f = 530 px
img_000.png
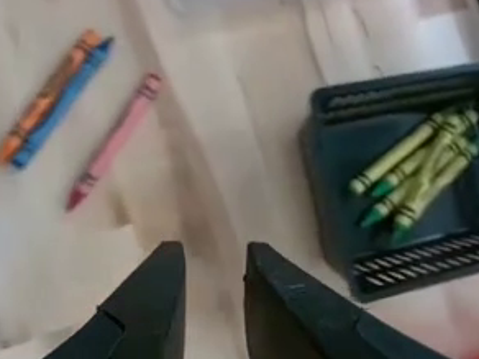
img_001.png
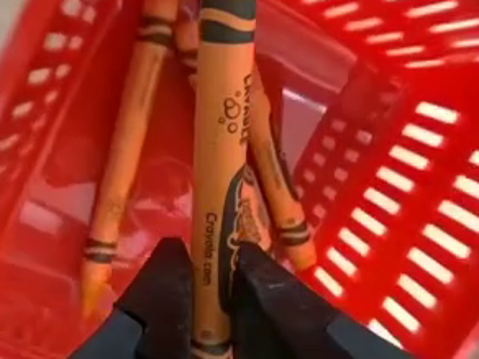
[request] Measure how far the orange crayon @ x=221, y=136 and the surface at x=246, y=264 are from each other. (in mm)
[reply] About 24 mm apart.
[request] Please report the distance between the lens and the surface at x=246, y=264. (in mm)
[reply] Roughly 95 mm from the viewpoint.
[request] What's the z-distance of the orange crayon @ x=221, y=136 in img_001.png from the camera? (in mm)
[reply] I'd estimate 86 mm.
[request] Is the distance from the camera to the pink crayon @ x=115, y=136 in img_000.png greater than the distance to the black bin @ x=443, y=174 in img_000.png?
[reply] no
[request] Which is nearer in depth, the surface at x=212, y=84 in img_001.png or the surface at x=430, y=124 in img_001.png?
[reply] the surface at x=212, y=84 in img_001.png
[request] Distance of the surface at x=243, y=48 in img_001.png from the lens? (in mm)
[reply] The camera is 82 mm from the surface at x=243, y=48 in img_001.png.
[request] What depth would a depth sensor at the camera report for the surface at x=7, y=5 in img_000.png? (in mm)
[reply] Approximately 289 mm.
